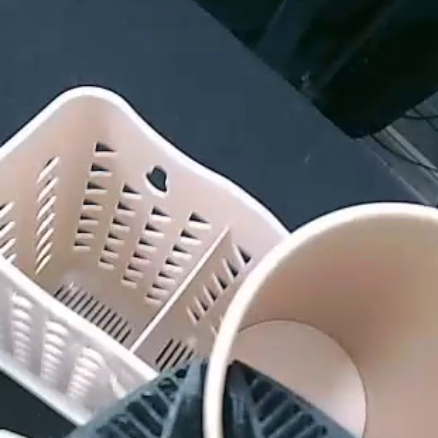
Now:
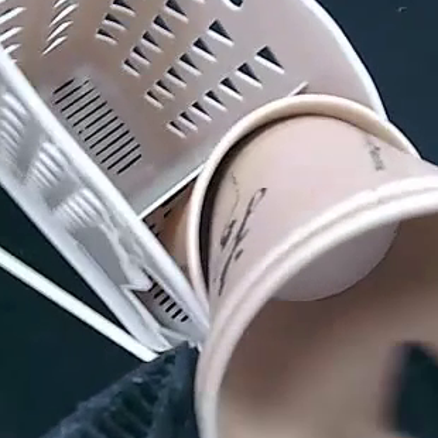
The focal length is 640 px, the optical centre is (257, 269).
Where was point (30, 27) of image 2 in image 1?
[23, 253]
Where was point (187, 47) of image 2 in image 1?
[141, 233]
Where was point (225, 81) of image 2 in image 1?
[174, 247]
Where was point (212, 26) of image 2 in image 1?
[153, 211]
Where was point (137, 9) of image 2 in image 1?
[98, 217]
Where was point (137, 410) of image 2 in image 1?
on the gripper
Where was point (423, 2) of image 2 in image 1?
[325, 146]
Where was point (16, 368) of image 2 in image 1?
out of view
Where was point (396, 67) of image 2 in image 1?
[321, 200]
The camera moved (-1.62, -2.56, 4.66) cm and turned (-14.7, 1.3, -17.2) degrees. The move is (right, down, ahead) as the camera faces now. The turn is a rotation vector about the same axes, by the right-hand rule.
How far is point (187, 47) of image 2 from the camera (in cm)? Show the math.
Match in image 1: (141, 233)
Lens distortion: small
Corrected for the turn = (141, 233) rotated by (14.7, -1.3, 17.2) degrees = (162, 26)
Shift in x = 162 − 187 = -25 px
Pixels from centre = 162 − 257 = -95 px
Depth = (focal length × move right − pixels from centre × move ahead) ÷ shift = (640 × (-1.62) − (-95) × 4.66) ÷ (-25) = (-1036.8 − (-442.7)) ÷ (-25) = -594.1 ÷ (-25) = 23.8 cm
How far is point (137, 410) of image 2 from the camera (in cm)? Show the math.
Match in image 1: it moves with the camera, so can't triangulate
Estimated depth ≈ 11.0 cm
